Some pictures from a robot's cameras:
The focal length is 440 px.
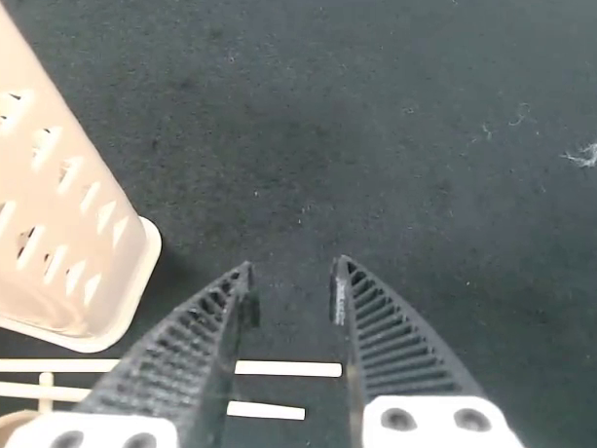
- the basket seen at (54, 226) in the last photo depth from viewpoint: 14 cm
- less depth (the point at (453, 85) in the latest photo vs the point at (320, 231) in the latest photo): the point at (320, 231) in the latest photo
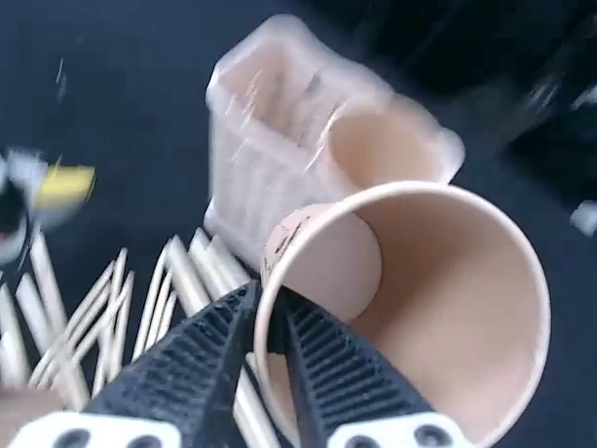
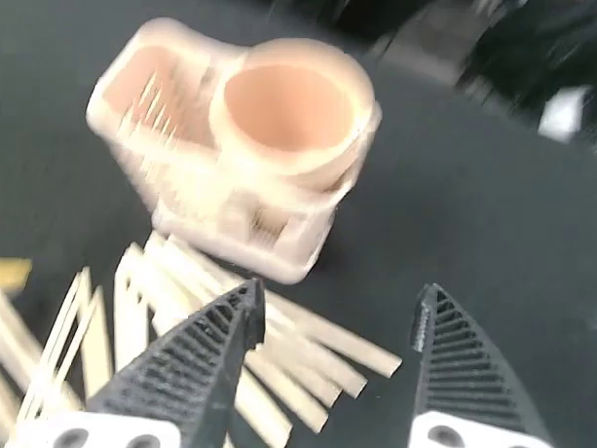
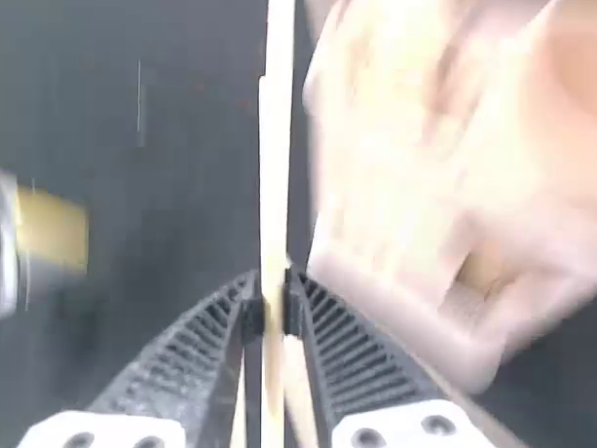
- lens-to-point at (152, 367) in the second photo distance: 9 cm
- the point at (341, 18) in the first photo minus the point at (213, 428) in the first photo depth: 19 cm
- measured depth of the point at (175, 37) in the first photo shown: 28 cm
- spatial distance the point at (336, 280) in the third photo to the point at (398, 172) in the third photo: 12 cm
